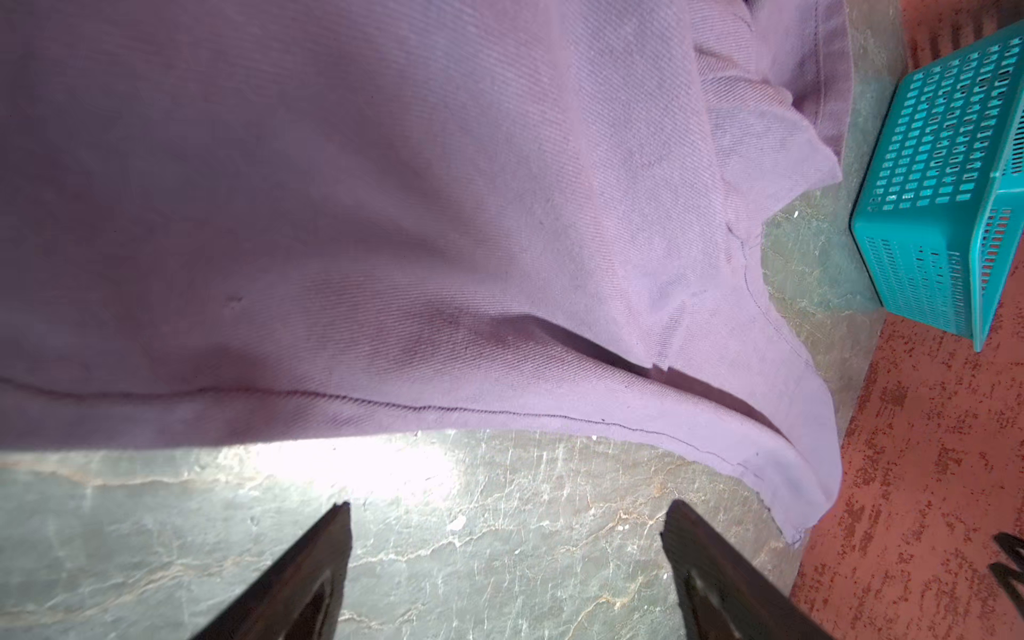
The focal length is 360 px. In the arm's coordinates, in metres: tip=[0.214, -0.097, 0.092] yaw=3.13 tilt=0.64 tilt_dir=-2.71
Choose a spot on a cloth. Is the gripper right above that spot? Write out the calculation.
Cloth: at (350, 218)
Spot straight below the gripper: (416, 415)
Error right in the image: about -0.020 m
Error up in the image: about 0.075 m
Image right, in the arm's axes = (cos(yaw), sin(yaw)) = (cos(3.13), sin(3.13)) = (-1.000, 0.012)
Image up, in the arm's axes = (-sin(yaw), cos(yaw)) = (-0.012, -1.000)
Move = error right * image right + error up * image up = -0.020 * (-1.000, 0.012) + 0.075 * (-0.012, -1.000) = (0.019, -0.075) m
New position = tip + move = (0.214, -0.097) + (0.019, -0.075) = (0.233, -0.172) m
Length of the move = sqrt(0.019^2 + (-0.075)^2) = 0.077 m
Lined up (within 0.02 m)? 0.077 >= 0.02, so no
